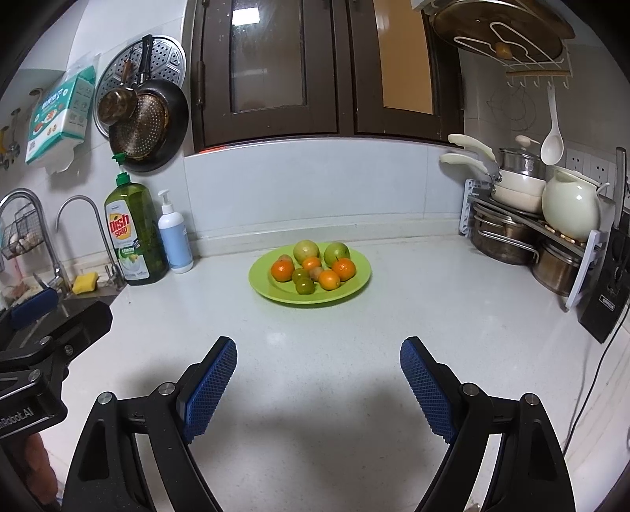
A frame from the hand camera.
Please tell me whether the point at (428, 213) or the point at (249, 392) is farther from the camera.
The point at (428, 213).

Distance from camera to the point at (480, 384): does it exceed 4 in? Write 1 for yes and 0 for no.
1

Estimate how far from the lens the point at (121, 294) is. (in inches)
Approx. 16.2 in.

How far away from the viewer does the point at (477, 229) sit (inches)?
Approx. 20.8 in.

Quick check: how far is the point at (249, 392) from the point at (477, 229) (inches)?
Approx. 24.2 in.

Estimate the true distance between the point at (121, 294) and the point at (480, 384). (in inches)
Approx. 26.3 in.

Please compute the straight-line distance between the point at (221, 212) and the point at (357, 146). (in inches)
Approx. 13.8 in.

